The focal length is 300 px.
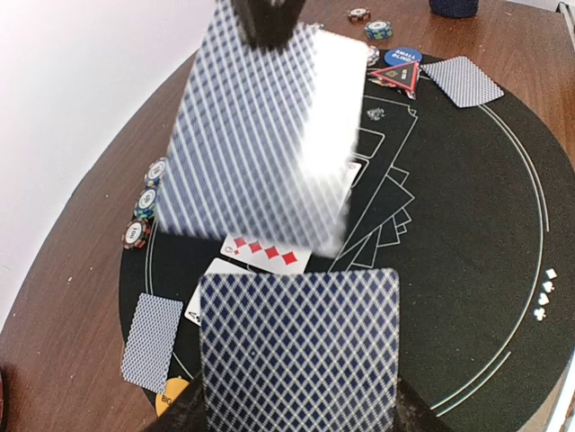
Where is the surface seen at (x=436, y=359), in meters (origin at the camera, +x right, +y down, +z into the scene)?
(0.094, 0.089, 0.173)

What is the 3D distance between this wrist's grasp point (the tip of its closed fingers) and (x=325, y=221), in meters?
0.06

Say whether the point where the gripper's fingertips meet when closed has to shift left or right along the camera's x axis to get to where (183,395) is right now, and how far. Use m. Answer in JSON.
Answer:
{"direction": "left", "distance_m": 0.032}

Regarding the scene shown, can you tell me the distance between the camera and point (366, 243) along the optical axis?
0.23 meters

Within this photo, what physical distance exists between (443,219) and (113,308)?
0.34m

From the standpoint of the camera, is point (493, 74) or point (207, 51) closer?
point (207, 51)

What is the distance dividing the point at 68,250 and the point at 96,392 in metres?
0.24

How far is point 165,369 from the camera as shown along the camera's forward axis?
0.748 feet

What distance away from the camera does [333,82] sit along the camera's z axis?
9.8cm

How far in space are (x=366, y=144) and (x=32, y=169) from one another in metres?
0.56

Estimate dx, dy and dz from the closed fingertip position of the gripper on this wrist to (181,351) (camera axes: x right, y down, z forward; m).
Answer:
(-0.100, 0.057, 0.143)

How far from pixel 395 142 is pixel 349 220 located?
93 mm

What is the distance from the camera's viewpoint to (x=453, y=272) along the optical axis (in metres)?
0.20

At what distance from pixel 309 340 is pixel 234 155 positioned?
0.06 meters

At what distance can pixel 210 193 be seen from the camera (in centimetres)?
8.7

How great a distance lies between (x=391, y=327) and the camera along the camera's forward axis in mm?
71

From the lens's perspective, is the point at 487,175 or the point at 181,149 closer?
the point at 181,149

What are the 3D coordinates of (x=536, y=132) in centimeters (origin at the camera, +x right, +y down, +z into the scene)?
(23.4, -8.9, 21.9)

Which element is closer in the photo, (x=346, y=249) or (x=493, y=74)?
(x=346, y=249)

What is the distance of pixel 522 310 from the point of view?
164 mm

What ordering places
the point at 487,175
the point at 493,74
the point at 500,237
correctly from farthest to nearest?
the point at 493,74, the point at 487,175, the point at 500,237

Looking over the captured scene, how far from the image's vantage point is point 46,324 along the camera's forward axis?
0.32 metres

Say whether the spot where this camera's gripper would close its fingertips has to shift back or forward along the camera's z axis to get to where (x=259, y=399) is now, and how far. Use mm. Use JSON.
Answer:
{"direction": "back", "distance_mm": 25}

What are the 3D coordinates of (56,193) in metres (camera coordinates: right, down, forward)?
(-0.456, -0.060, 0.452)

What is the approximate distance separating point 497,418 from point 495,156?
0.694 feet

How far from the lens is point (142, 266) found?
299mm

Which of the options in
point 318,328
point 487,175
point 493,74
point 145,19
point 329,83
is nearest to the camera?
point 318,328
